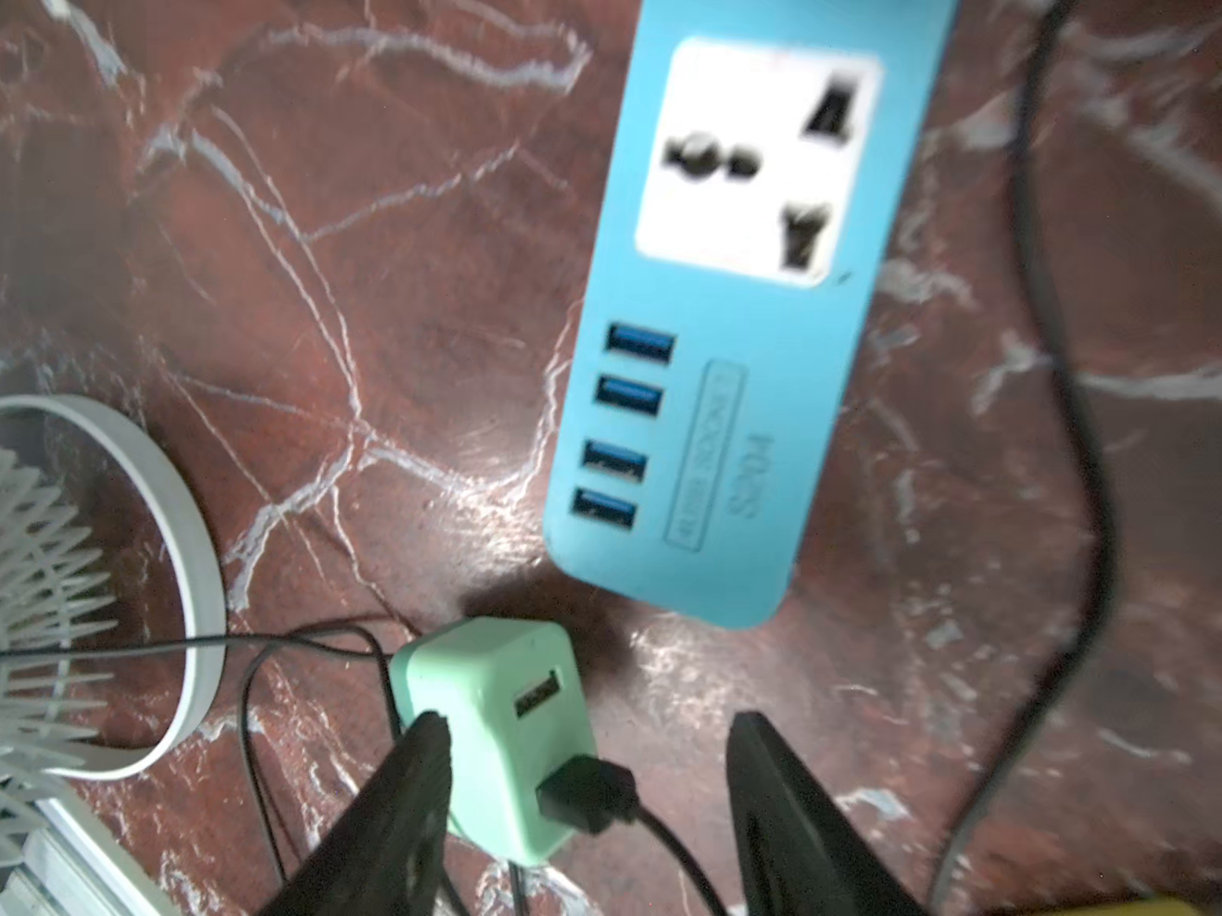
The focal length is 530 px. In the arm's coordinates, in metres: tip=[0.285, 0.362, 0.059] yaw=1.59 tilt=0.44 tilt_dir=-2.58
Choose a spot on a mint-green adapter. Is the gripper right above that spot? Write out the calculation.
Mint-green adapter: at (473, 692)
Spot straight below the gripper: (632, 628)
Error right in the image ~ -0.025 m
Error up in the image ~ 0.003 m
Image right, in the arm's axes = (cos(yaw), sin(yaw)) = (cos(1.59), sin(1.59)) = (-0.019, 1.000)
Image up, in the arm's axes = (-sin(yaw), cos(yaw)) = (-1.000, -0.019)
Move = error right * image right + error up * image up = -0.025 * (-0.019, 1.000) + 0.003 * (-1.000, -0.019) = (-0.003, -0.025) m
Target = tip + move = (0.285, 0.362) + (-0.003, -0.025) = (0.282, 0.337) m
Distance to move = sqrt((-0.003)**2 + (-0.025)**2) = 0.025 m
Lined up (within 0.02 m)? 0.025 >= 0.02, so no
